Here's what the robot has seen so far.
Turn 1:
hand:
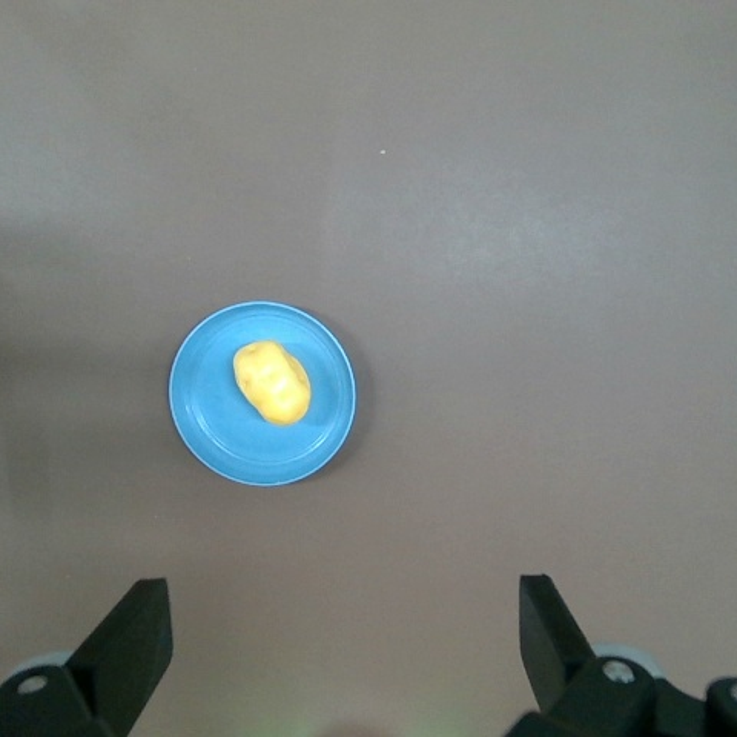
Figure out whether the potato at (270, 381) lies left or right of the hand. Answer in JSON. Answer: {"estimate": "left"}
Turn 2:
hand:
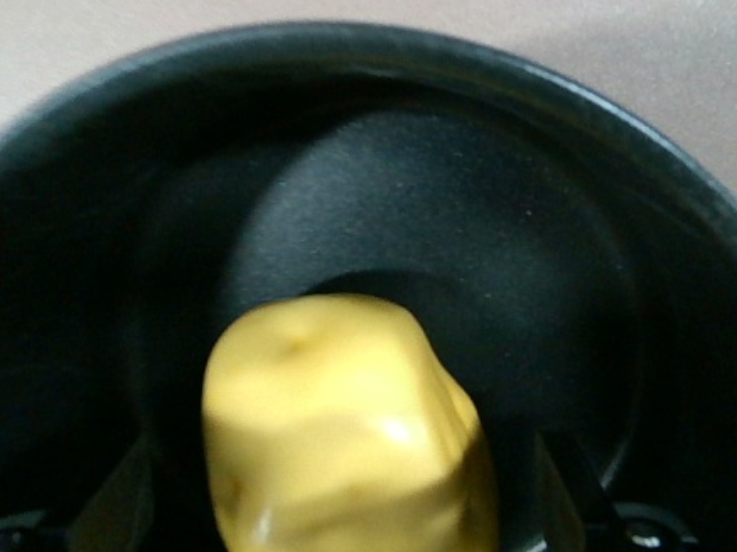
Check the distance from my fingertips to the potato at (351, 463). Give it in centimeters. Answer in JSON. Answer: {"estimate_cm": 2.5}
